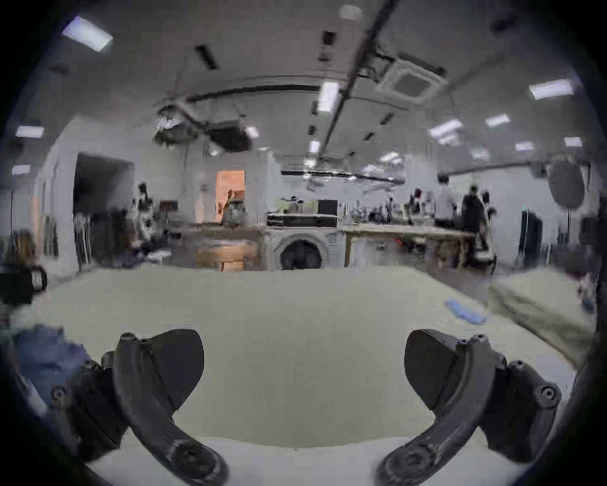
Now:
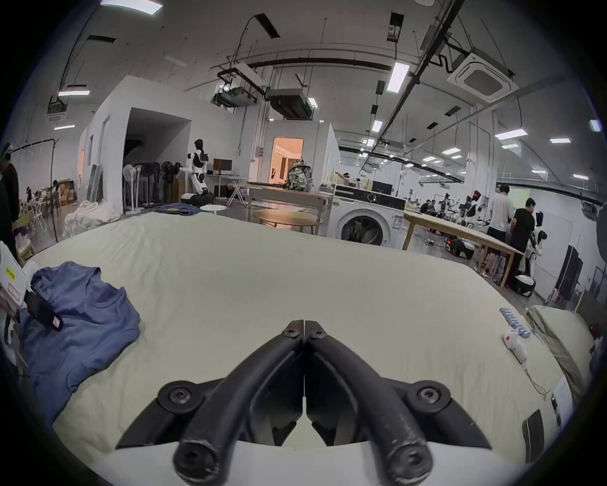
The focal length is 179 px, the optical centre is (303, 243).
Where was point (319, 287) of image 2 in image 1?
[234, 324]
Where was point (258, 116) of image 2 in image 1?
[199, 152]
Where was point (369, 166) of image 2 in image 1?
[314, 185]
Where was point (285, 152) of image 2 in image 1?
[229, 185]
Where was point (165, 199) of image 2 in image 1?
[117, 248]
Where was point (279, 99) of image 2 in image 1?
[216, 133]
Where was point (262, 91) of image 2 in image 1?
[201, 126]
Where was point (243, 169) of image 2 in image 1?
[189, 208]
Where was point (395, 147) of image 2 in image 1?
[335, 163]
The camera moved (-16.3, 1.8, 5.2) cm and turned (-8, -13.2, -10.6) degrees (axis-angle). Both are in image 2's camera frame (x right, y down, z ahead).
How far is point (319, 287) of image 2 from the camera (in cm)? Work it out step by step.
Match in image 1: (234, 324)
Lens distortion: too large to triangulate
Estimated depth ~ 47.5 cm
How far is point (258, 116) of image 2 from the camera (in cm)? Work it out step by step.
Match in image 1: (199, 152)
Lens distortion: too large to triangulate
Estimated depth ~ 508.5 cm
